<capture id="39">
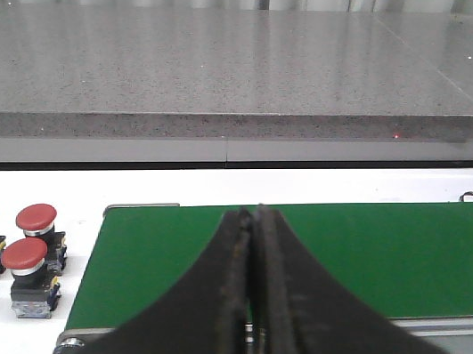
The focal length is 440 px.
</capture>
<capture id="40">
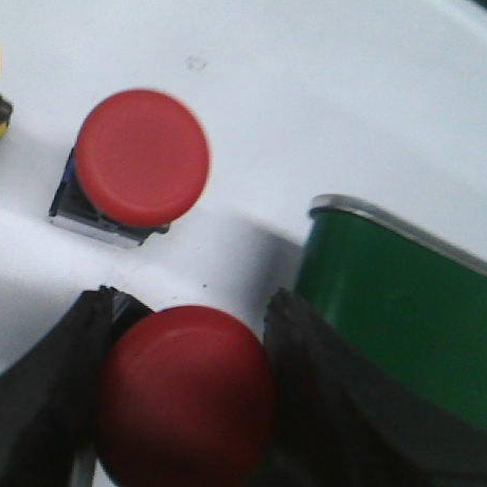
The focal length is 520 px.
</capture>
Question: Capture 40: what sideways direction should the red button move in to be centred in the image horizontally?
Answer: right

